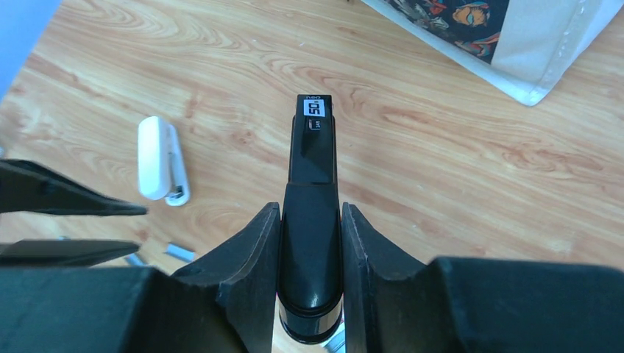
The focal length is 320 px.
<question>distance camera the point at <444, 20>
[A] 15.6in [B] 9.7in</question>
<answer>B</answer>
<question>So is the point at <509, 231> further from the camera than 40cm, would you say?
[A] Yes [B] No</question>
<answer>B</answer>
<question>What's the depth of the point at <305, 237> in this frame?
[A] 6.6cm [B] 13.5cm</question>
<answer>B</answer>
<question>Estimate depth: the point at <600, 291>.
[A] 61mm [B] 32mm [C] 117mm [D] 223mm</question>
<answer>B</answer>
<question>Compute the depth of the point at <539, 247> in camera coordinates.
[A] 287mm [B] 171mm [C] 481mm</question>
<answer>A</answer>
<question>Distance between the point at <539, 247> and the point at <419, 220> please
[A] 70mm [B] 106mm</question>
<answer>B</answer>
